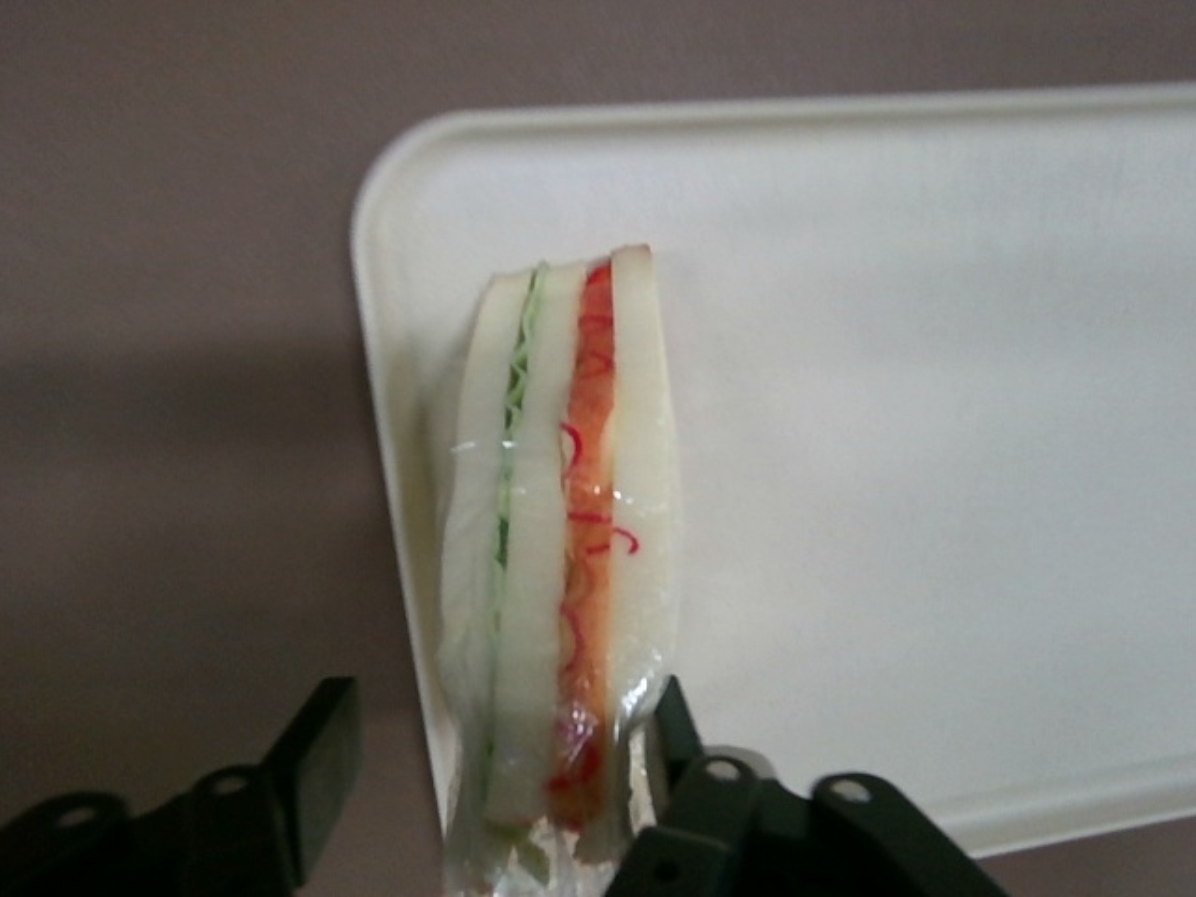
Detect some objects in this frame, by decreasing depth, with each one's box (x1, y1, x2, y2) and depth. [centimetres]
1. white tray: [353, 86, 1196, 854]; 23.1 cm
2. wrapped sandwich: [439, 247, 676, 893]; 13.4 cm

